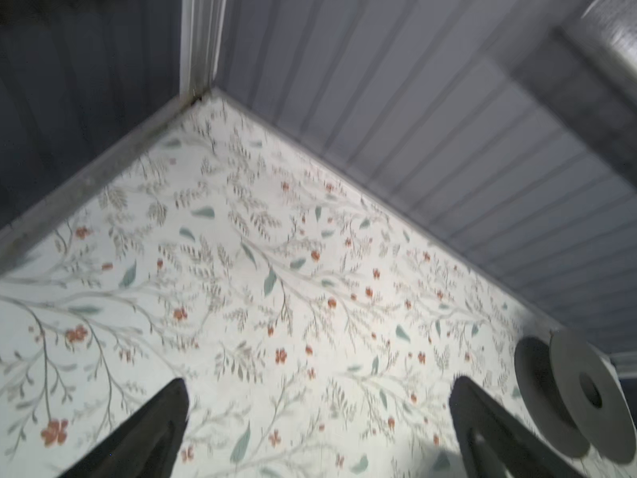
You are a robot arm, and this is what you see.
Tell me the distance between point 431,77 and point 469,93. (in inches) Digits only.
2.4
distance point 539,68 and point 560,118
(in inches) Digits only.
3.3
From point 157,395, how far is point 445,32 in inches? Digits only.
18.7
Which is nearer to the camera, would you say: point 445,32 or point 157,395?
point 157,395
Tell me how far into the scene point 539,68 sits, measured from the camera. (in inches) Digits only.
14.2
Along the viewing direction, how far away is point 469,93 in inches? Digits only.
16.0
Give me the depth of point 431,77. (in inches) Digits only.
16.0
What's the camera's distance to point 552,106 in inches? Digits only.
15.2
